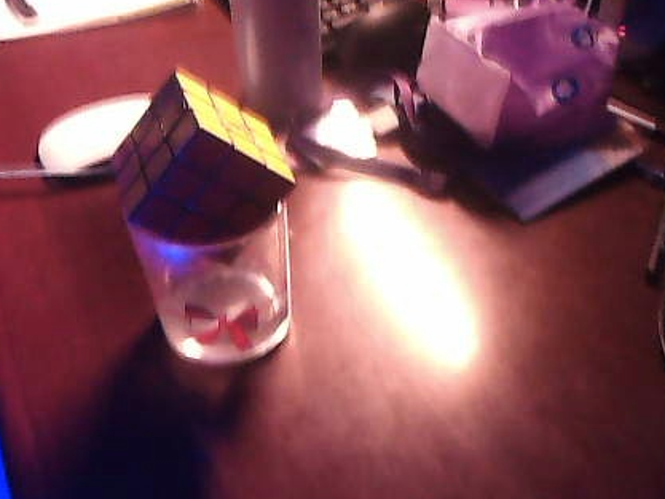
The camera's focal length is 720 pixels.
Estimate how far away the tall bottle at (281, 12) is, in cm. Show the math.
Real size ≈ 6.3 cm
Edge pixels: (232, 14), (318, 12)
Size in the image = √((318 - 232)² + (14 - 12)²) = 86 px
Depth = focal length × real size / size in the image = 720 × 6.3 / 86 = 52.7 cm
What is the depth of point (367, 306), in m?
0.45
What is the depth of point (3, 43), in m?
0.64
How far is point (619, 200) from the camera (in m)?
0.55
